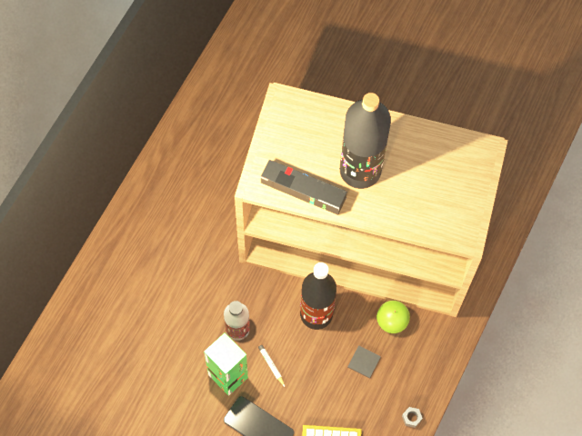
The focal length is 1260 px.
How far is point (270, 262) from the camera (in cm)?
294.9
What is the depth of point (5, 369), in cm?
285.1
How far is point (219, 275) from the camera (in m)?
2.951
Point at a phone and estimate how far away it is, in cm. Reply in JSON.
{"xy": [255, 421], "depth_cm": 281.3}
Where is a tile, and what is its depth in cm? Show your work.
Pixel: (364, 361)
Edge pixels: (352, 356), (374, 367)
Size in pixels = sqrt((374 - 352)^2 + (367 - 356)^2) = 25 px
Physical size ≈ 5.5 cm
Distance from the camera = focal length * physical size / size in pixels = 1260 * 5.5 / 25 = 277.2 cm
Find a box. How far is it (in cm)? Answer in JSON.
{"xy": [226, 363], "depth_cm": 267.7}
